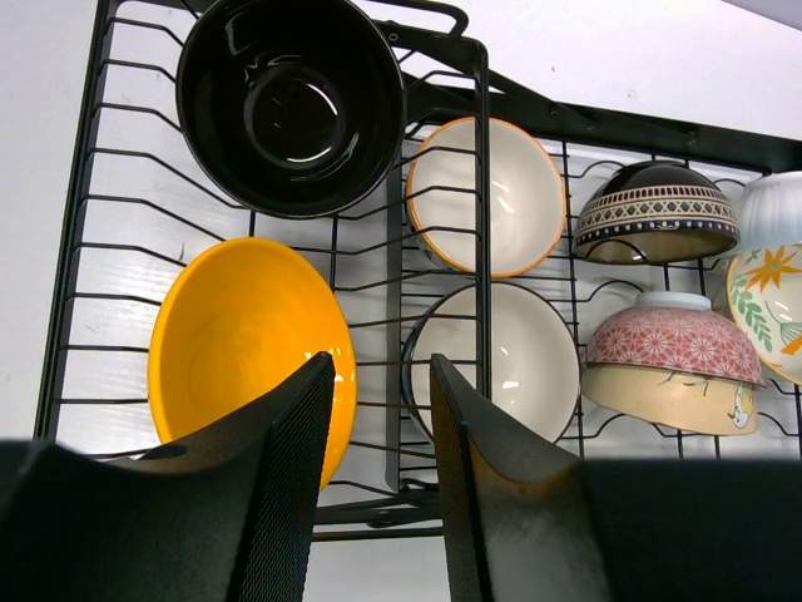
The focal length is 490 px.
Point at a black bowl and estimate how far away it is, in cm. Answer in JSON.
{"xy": [291, 84], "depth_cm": 28.0}
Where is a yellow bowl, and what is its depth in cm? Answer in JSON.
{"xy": [248, 310], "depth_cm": 24.7}
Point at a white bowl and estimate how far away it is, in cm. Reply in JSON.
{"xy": [528, 195], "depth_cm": 35.1}
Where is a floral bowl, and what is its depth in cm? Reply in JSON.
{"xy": [765, 276], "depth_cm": 41.2}
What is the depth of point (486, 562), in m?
0.066
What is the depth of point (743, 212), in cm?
37.5
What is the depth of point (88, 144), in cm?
23.1
